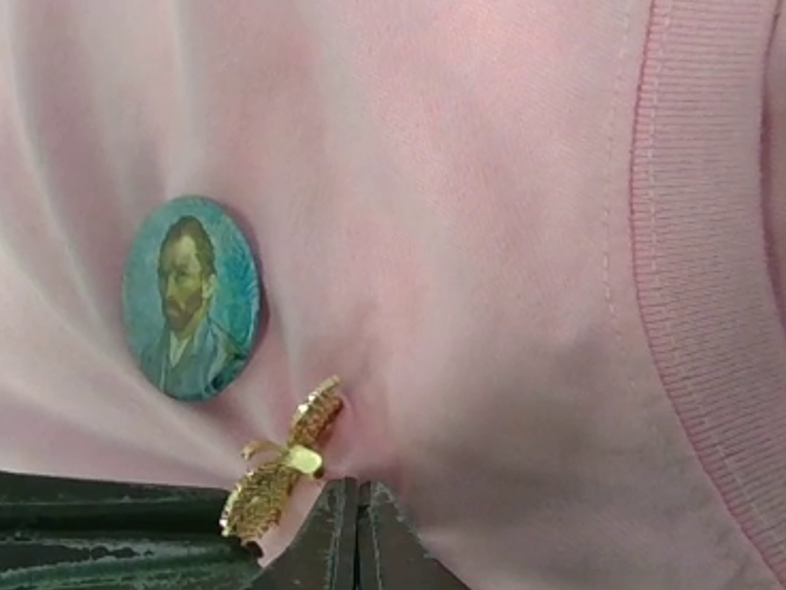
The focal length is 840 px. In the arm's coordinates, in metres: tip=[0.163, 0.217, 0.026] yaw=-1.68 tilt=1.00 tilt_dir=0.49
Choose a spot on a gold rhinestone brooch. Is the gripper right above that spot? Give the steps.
Gold rhinestone brooch: at (286, 461)
Going straight down, the gripper lands at: (388, 496)
Error right in the picture ≈ -0.011 m
Error up in the picture ≈ 0.007 m
Picture right, in the arm's axes = (cos(yaw), sin(yaw)) = (cos(-1.68), sin(-1.68)) = (-0.109, -0.994)
Picture up, in the arm's axes = (-sin(yaw), cos(yaw)) = (0.994, -0.109)
Move = error right × picture right + error up × picture up = -0.011 × (-0.109, -0.994) + 0.007 × (0.994, -0.109) = (0.008, 0.010) m
New position = tip + move = (0.163, 0.217) + (0.008, 0.010) = (0.171, 0.227) m
Distance to move = √(0.008² + 0.010²) = 0.013 m
Lined up (within 0.02 m)? 0.013 < 0.02, so yes
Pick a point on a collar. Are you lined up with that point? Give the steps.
Collar: at (697, 320)
Going straight down, the gripper lands at: (388, 496)
Error right in the picture ≈ 0.056 m
Error up in the picture ≈ 0.032 m
Picture right, in the arm's axes = (cos(yaw), sin(yaw)) = (cos(-1.68), sin(-1.68)) = (-0.109, -0.994)
Picture up, in the arm's axes = (-sin(yaw), cos(yaw)) = (0.994, -0.109)
Move = error right × picture right + error up × picture up = 0.056 × (-0.109, -0.994) + 0.032 × (0.994, -0.109) = (0.026, -0.059) m
New position = tip + move = (0.163, 0.217) + (0.026, -0.059) = (0.189, 0.158) m
Distance to move = √(0.026² + (-0.059)²) = 0.064 m
Lined up (within 0.02 m)? 0.064 ≥ 0.02, so no
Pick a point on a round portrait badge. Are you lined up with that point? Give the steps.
Round portrait badge: at (192, 297)
Going straight down, the gripper lands at: (388, 496)
Error right in the picture ≈ -0.049 m
Error up in the picture ≈ 0.037 m
Picture right, in the arm's axes = (cos(yaw), sin(yaw)) = (cos(-1.68), sin(-1.68)) = (-0.109, -0.994)
Picture up, in the arm's axes = (-sin(yaw), cos(yaw)) = (0.994, -0.109)
Move = error right × picture right + error up × picture up = -0.049 × (-0.109, -0.994) + 0.037 × (0.994, -0.109) = (0.042, 0.045) m
New position = tip + move = (0.163, 0.217) + (0.042, 0.045) = (0.205, 0.262) m
Distance to move = √(0.042² + 0.045²) = 0.062 m
Lined up (within 0.02 m)? 0.062 ≥ 0.02, so no
